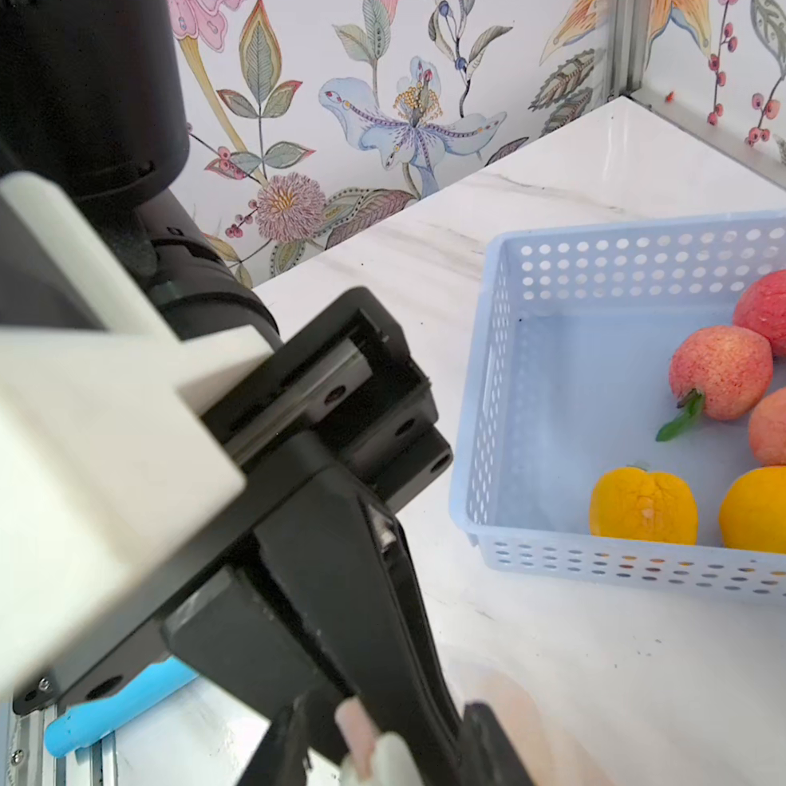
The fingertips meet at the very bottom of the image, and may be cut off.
(1) Distance of the basket at <596, 299> from the lens? (Unit: m)
Solution: 0.457 m
(2) Is the basket at <596, 299> right of the gripper or left of it?
Solution: Right
